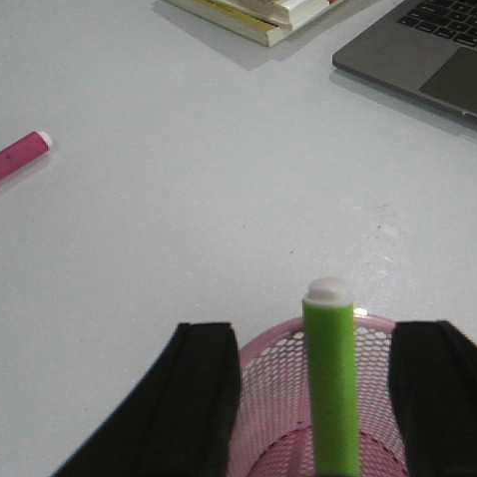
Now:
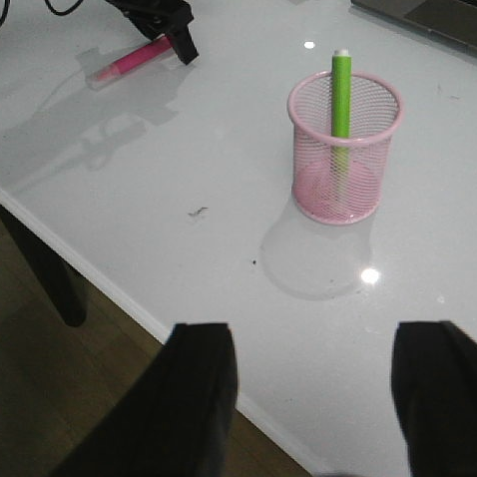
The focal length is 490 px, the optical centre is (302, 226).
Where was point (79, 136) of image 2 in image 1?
out of view
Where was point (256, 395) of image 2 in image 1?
out of view
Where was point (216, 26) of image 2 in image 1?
[114, 112]
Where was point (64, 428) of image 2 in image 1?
out of view
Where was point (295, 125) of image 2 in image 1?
out of view
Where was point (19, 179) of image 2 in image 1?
out of view
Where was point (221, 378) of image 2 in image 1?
on the gripper
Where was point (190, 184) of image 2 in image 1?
out of view
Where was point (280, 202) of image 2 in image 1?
out of view
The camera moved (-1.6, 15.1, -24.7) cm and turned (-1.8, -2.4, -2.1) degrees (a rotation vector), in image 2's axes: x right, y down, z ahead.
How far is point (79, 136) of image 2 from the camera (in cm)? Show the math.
In image 1: out of view, so can't triangulate
Estimated depth ≈ 49.8 cm
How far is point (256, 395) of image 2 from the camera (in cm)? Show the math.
In image 1: out of view, so can't triangulate
Estimated depth ≈ 33.8 cm
